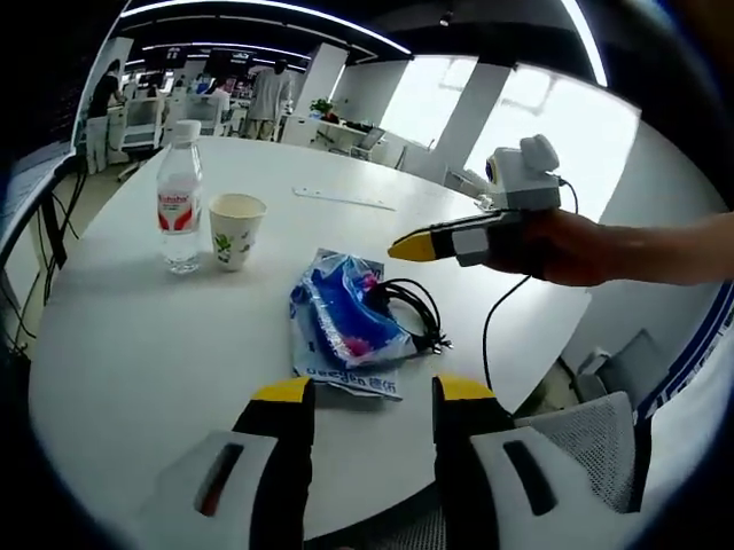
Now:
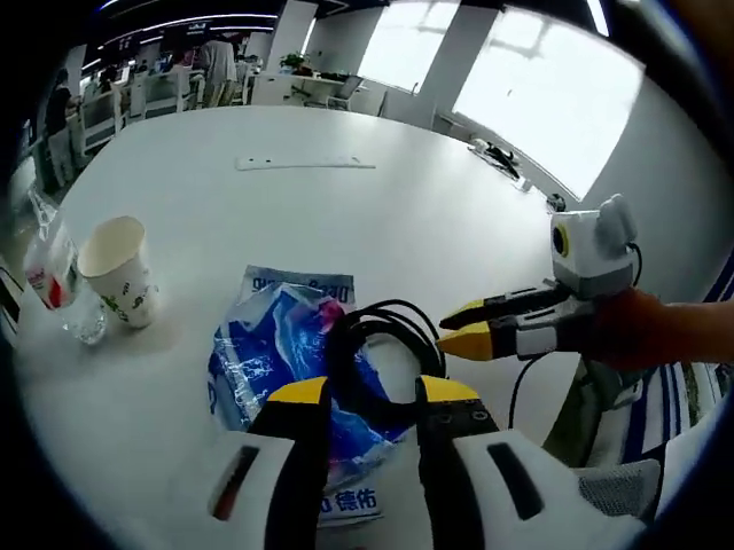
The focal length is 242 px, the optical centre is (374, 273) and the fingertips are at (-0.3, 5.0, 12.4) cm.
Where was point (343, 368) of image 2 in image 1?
[378, 308]
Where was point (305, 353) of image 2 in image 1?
[356, 297]
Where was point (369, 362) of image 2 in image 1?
[392, 313]
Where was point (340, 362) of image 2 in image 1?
[376, 308]
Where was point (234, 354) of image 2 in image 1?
[315, 290]
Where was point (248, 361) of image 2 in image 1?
[323, 296]
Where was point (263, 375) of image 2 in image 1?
[333, 305]
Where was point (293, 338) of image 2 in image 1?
[351, 288]
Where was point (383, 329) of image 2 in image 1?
[400, 297]
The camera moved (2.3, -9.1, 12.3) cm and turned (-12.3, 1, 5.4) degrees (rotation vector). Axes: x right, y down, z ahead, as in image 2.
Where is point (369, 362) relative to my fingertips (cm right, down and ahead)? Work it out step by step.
In image 1: (392, 313)
Lens distortion: small
Without the rotation = (392, 313) rotated by (12.3, -1, -5.4) degrees = (389, 259)
Disparity in y = 259 − 362 = -103 px
Pixels from centre = 259 − 273 = -14 px
Depth = (focal length × move down − pixels from centre × move ahead) / disparity = (242 × (-9.1) − (-14) × 12.3) / (-103) = (-2202.2 − (-172.2)) / (-103) = -2030 / (-103) = 19.7 cm
Right of the camera ≈ -0.4 cm
Down from the camera ≈ 7.6 cm
Offset = (right, down, depth) − fingertips = (-0.4, 7.6, 19.7) − (-0.3, 5.0, 12.4) = (-0.1, 2.6, 7.3) cm
Between the fingers? no
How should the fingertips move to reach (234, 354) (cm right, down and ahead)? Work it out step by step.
In image 1: (315, 290)
Lens distortion: too large to triangulate
Depth ≈ 14.0 cm
Right of the camera ≈ -9.6 cm
Down from the camera ≈ 5.6 cm
Offset = (right, down, depth) − fingertips = (-9.6, 5.6, 14.0) − (-0.3, 5.0, 12.4) = (-9.3, 0.6, 1.6) cm
Between the fingers? no
